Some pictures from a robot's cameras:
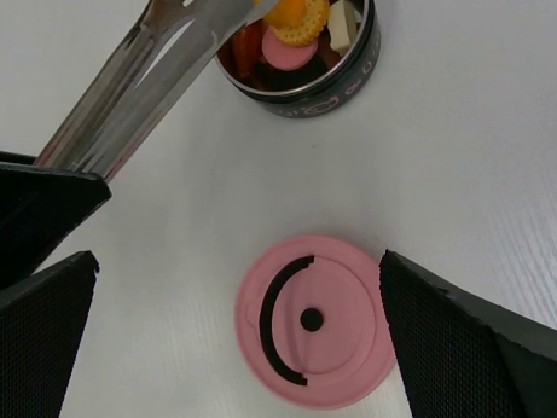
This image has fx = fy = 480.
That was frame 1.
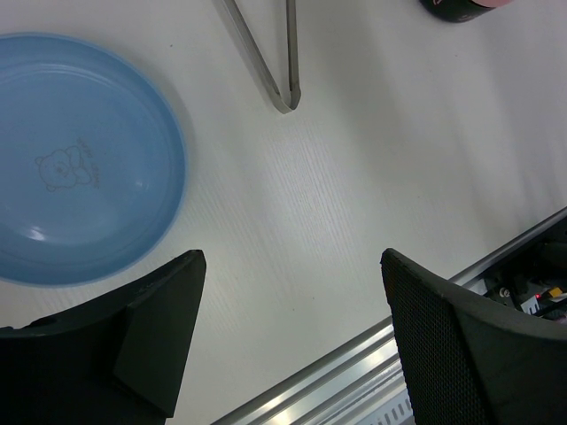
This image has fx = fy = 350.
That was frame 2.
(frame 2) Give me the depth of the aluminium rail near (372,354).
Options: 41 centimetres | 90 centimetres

41 centimetres

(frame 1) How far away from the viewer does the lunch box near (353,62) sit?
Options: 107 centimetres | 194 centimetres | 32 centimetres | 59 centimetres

32 centimetres

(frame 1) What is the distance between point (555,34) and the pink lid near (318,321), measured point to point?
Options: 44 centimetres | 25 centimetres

25 centimetres

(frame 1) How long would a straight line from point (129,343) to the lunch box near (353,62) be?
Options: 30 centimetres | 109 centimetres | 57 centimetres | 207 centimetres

30 centimetres

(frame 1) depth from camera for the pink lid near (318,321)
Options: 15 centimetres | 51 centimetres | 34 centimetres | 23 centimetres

34 centimetres

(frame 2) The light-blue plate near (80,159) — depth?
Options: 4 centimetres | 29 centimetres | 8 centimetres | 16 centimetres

29 centimetres

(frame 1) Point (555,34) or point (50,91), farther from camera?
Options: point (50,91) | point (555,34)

point (50,91)

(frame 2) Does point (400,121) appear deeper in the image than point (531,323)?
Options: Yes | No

Yes

